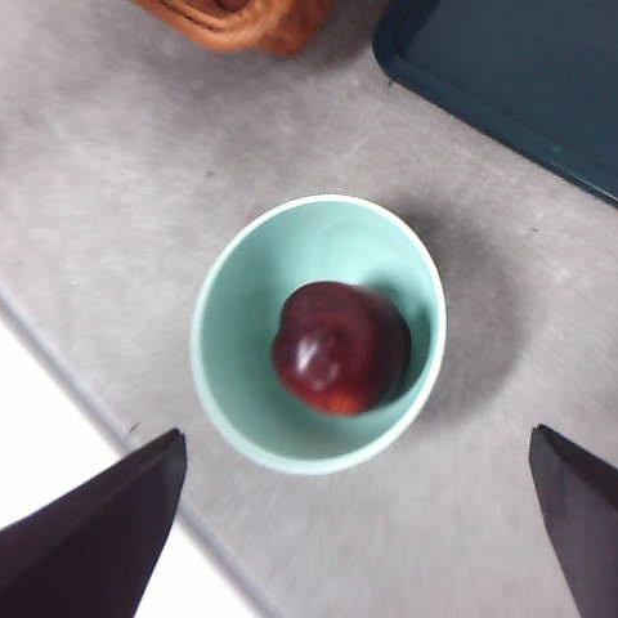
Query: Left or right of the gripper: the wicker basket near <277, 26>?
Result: left
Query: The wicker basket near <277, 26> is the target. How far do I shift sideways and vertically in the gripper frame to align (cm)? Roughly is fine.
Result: 4 cm to the left, then 10 cm up
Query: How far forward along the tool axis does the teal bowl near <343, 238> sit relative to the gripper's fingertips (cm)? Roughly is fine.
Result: ~18 cm
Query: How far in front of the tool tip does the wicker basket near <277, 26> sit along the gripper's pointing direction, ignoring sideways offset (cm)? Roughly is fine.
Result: ~22 cm
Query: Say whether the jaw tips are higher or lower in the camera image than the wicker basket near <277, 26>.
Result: lower
